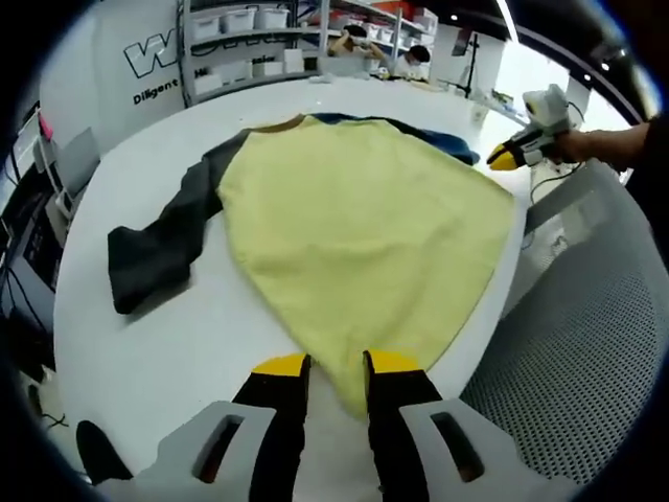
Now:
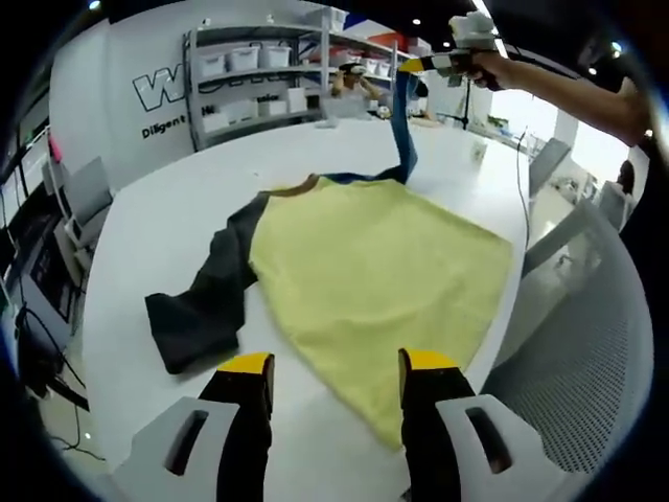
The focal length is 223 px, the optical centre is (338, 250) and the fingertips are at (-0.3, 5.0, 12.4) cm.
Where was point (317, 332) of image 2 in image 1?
[276, 259]
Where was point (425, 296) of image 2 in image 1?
[413, 229]
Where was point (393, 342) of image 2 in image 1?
[371, 277]
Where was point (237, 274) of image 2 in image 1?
[202, 202]
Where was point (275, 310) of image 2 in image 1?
[233, 235]
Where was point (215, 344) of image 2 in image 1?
[165, 275]
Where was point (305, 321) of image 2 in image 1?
[265, 247]
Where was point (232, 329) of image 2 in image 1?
[185, 259]
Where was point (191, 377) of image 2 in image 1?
[140, 316]
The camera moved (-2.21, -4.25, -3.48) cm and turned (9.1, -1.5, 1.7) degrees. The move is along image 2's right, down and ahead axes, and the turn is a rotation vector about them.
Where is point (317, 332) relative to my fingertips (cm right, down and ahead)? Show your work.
Same point in image 1: (276, 259)
Lens distortion: too large to triangulate
Depth by eye: about 20.0 cm
Right of the camera: about -2.0 cm
Down from the camera: about 7.7 cm
From the fingertips = (right, down, depth) - fingertips = (-2.0, 7.7, 20.0) - (-0.3, 5.0, 12.4) = (-1.7, 2.7, 7.6) cm
Would closing now pinch that exact spot? no
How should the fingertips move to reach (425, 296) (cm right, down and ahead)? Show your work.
Same point in image 1: (413, 229)
Lens distortion: too large to triangulate
Depth by eye: about 23.9 cm
Right of the camera: about 10.1 cm
Down from the camera: about 5.3 cm
From the fingertips = (right, down, depth) - fingertips = (10.1, 5.3, 23.9) - (-0.3, 5.0, 12.4) = (10.4, 0.3, 11.5) cm
Would closing now pinch that exact spot? no
